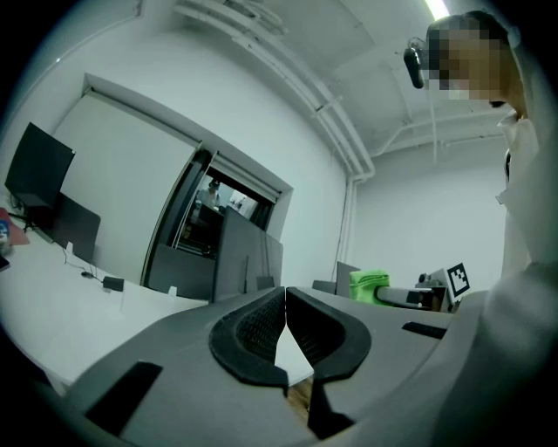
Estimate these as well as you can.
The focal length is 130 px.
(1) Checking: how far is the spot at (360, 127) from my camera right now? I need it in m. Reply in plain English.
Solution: In this image, the depth of the spot at (360, 127) is roughly 1.80 meters.
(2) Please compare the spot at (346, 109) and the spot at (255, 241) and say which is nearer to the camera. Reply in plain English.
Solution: In the depth comparison of the spot at (346, 109) and the spot at (255, 241), the closer one is the spot at (255, 241).
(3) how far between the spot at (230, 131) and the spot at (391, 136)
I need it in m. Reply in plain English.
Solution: The vector from the spot at (230, 131) to the spot at (391, 136) has a length of 2.32 meters.
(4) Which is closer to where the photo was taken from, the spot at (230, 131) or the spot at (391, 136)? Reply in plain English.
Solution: Between the spot at (230, 131) and the spot at (391, 136), the one that comes first in depth is the spot at (230, 131).
